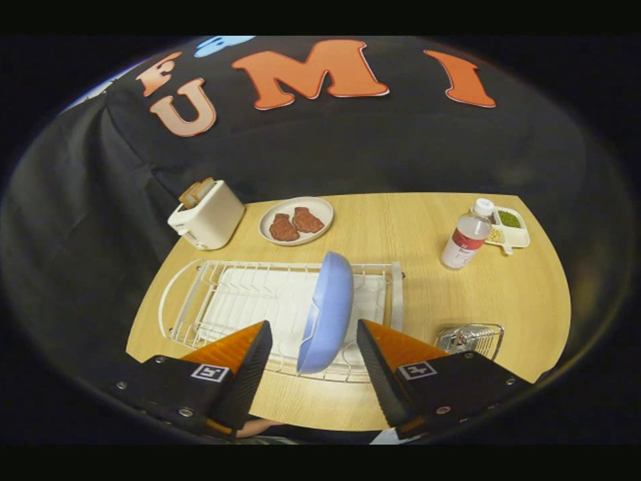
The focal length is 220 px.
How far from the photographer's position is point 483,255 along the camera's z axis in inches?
13.95

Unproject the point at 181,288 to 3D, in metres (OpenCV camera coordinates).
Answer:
(-0.351, 0.155, 0.466)

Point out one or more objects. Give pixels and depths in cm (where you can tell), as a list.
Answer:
- small divided dish (512, 227)
- wooden table (408, 220): 47.6 cm
- white toaster (207, 215): 47.7 cm
- water bottle (467, 235)

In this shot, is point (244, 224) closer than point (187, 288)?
No

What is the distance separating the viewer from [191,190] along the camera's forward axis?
18.39 inches

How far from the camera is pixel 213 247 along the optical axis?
1.740 feet

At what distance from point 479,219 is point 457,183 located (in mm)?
394

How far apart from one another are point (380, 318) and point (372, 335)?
22.8cm

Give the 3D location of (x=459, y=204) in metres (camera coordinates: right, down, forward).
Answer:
(0.359, -0.132, 0.483)

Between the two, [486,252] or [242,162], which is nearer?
[486,252]

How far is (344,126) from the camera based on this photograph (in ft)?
1.49

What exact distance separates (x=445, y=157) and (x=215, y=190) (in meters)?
0.61

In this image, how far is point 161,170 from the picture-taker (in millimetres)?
667

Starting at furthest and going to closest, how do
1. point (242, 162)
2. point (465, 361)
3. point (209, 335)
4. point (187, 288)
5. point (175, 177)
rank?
point (175, 177) → point (242, 162) → point (187, 288) → point (209, 335) → point (465, 361)

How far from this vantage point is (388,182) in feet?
1.97

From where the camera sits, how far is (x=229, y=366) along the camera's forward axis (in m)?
0.07

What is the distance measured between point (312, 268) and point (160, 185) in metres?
0.83

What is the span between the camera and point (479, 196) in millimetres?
494
